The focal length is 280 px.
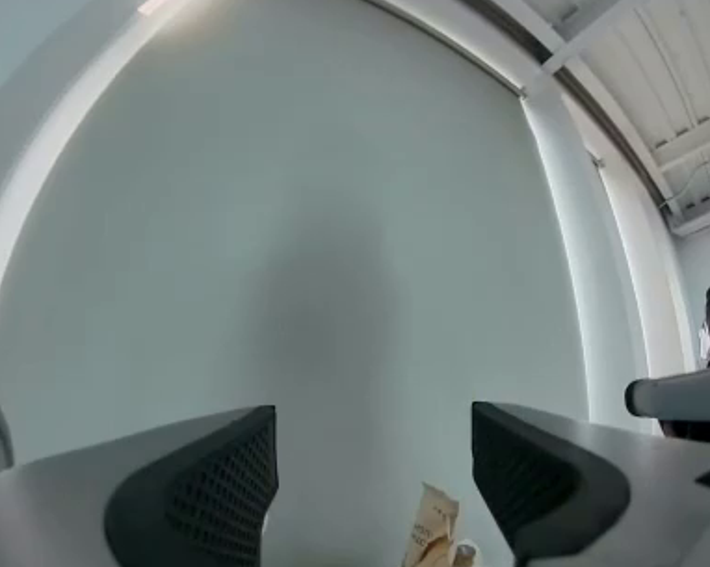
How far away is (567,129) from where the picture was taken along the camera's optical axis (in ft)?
3.410

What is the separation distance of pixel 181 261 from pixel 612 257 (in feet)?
4.243

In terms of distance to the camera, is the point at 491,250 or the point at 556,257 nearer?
the point at 491,250

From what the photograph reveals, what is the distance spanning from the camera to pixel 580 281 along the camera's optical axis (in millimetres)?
888

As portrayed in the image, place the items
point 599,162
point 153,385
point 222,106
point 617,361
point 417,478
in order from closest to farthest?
1. point 153,385
2. point 417,478
3. point 222,106
4. point 617,361
5. point 599,162

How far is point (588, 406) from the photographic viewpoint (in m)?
0.763

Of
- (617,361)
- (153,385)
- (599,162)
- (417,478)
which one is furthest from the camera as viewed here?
(599,162)

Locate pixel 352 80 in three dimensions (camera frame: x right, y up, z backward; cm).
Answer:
(-1.8, 58.8, -70.6)

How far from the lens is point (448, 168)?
2.497ft

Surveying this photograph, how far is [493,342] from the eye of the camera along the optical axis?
640 mm

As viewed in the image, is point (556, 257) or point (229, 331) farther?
point (556, 257)

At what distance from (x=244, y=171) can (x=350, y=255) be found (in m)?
0.262

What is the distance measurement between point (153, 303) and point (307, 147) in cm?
43.1

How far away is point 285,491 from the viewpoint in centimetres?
38.2

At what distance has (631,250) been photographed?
143.0 cm

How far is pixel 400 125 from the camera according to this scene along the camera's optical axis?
73.0 centimetres

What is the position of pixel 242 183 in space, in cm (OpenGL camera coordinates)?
(-21.3, 18.6, -49.6)

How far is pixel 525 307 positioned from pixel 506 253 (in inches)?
6.69

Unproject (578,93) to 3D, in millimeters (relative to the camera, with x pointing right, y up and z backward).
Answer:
(1495, 1290, -1324)

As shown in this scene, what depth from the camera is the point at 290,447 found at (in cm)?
40.8

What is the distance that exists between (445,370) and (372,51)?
103.3 centimetres

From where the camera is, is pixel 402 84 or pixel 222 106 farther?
pixel 402 84

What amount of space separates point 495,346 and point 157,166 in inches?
32.43
